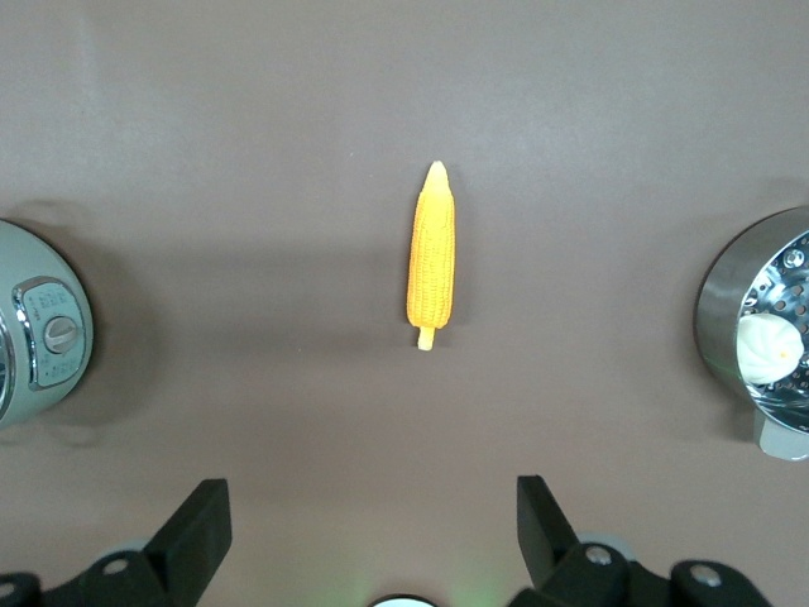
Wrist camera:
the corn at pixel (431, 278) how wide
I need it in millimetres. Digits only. 46
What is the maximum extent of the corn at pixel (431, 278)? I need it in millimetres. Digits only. 209
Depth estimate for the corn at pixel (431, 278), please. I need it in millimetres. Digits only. 529
